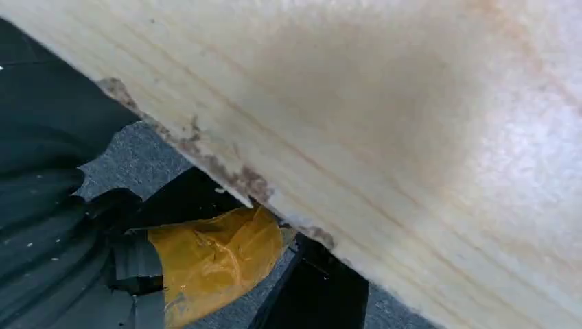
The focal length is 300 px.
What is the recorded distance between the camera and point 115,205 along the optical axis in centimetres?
27.8

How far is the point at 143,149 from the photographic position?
70.8 cm

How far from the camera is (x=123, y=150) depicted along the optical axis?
2.340 feet

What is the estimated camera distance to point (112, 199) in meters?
0.28

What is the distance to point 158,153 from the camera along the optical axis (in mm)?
704

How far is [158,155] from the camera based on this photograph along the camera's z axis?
705mm

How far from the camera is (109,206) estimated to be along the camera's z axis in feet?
0.91
